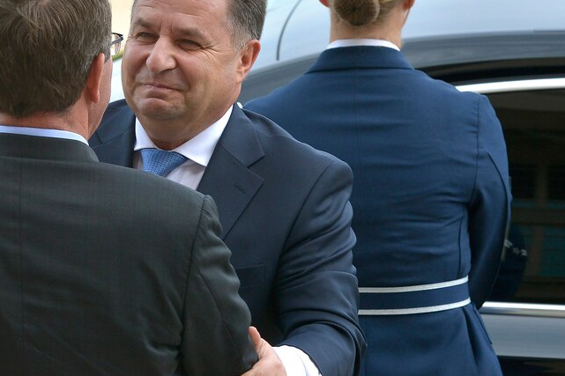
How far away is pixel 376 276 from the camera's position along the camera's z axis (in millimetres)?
4727

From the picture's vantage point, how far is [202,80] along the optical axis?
4277mm

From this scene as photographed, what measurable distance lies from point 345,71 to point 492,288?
0.59 meters

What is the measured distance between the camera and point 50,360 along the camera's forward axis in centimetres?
332

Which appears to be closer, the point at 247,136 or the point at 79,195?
the point at 79,195

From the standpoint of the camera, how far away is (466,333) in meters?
4.84

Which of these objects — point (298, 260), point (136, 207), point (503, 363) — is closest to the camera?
point (136, 207)

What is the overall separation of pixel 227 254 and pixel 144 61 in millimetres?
924

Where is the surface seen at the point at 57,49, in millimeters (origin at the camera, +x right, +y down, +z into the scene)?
(-295, -182, 3329)

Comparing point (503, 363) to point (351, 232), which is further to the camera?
point (503, 363)

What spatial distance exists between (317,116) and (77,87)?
4.64 feet

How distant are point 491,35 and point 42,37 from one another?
2.22 m

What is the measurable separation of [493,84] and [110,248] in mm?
2093

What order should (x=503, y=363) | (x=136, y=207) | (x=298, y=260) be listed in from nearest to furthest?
(x=136, y=207)
(x=298, y=260)
(x=503, y=363)

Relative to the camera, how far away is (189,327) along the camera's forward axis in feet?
11.1

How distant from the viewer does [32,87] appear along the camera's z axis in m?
3.36

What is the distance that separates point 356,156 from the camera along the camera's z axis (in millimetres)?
4702

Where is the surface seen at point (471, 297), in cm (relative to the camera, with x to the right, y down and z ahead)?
(37, 22, 502)

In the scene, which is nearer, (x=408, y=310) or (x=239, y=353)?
(x=239, y=353)

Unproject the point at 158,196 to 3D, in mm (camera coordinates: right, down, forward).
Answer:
(-164, 12, 3343)

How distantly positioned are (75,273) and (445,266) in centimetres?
154

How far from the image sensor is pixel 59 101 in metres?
3.40

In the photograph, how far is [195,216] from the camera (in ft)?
11.0
